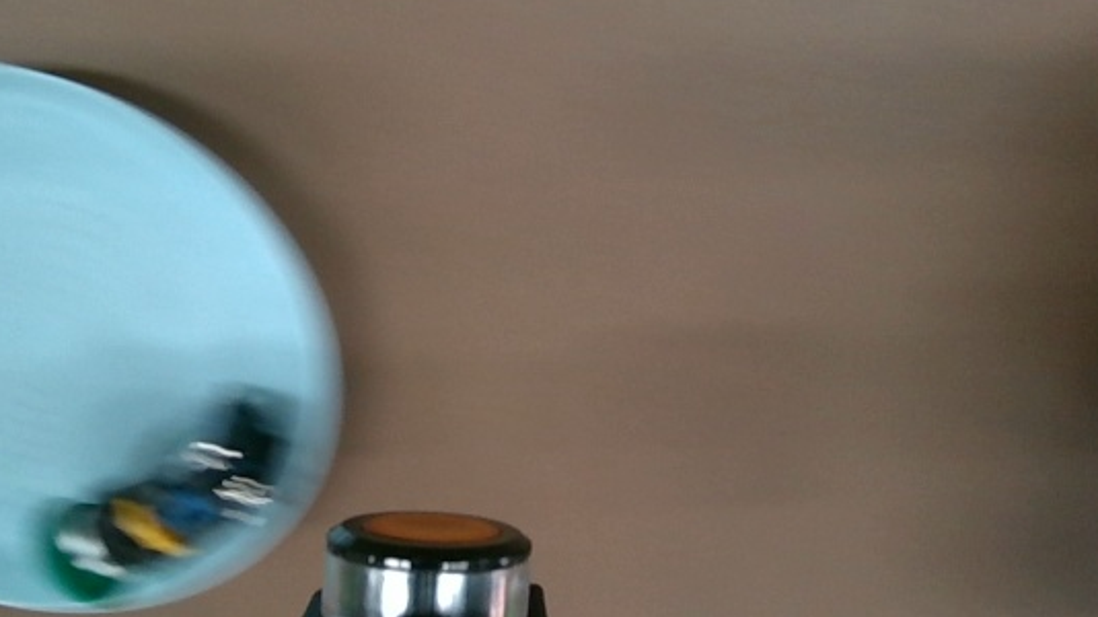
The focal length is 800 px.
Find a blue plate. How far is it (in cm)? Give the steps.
Pixel: (48, 282)
Opposite edges: (77, 85), (77, 609)
Size in pixels = 609 - 85 = 524 px
True size ≈ 15.8 cm
Depth = focal length * true size / size in pixels = 800 * 15.8 / 524 = 24.1 cm
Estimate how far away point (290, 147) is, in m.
0.24
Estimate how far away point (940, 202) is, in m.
0.26
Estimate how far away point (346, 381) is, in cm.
26.7
